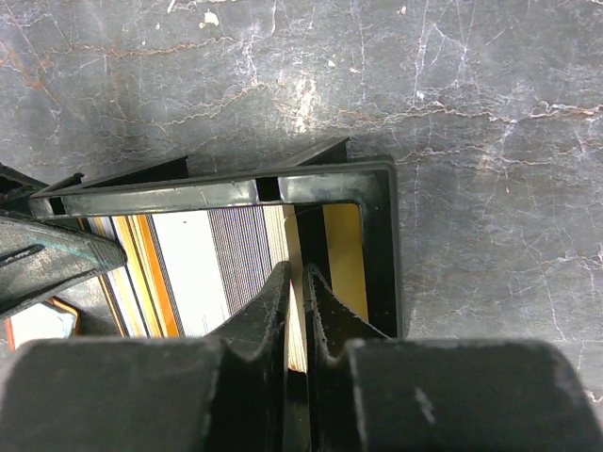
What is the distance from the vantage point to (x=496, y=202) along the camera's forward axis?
0.519ft

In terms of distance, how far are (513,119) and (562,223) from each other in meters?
0.048

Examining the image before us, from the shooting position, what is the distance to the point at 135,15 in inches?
7.48

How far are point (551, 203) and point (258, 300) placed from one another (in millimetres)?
129

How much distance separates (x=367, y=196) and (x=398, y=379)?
7.6cm

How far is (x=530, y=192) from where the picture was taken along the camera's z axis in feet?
0.499

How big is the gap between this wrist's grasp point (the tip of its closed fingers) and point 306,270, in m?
0.018

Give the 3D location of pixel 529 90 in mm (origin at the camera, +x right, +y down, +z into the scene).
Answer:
(89, -53, 141)

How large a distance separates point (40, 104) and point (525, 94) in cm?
27.3

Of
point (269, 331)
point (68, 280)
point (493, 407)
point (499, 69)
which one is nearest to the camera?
point (493, 407)

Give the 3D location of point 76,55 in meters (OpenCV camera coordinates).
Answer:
(-0.129, -0.100, 0.212)

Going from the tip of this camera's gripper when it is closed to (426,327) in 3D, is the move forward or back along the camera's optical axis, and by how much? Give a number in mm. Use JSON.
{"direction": "forward", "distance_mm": 40}

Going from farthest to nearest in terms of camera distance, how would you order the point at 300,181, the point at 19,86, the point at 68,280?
the point at 19,86
the point at 68,280
the point at 300,181

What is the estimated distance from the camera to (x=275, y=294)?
0.107m

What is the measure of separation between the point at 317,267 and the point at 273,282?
0.090ft

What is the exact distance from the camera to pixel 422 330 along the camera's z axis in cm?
19.1

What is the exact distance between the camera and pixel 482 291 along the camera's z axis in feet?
0.568

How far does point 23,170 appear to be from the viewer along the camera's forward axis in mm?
263

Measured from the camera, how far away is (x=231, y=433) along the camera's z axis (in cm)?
3.5

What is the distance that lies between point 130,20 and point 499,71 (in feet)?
0.593

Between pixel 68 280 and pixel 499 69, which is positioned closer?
pixel 499 69

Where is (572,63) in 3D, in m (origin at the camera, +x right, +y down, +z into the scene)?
(0.099, -0.060, 0.133)

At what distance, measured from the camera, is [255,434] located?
5.1 centimetres

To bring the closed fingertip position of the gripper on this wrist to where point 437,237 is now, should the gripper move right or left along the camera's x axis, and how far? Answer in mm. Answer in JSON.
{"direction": "right", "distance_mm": 67}

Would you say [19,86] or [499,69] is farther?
[19,86]

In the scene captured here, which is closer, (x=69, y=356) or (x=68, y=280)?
(x=69, y=356)

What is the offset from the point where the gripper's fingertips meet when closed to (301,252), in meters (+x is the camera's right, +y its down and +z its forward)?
(0.003, -0.008, -0.010)
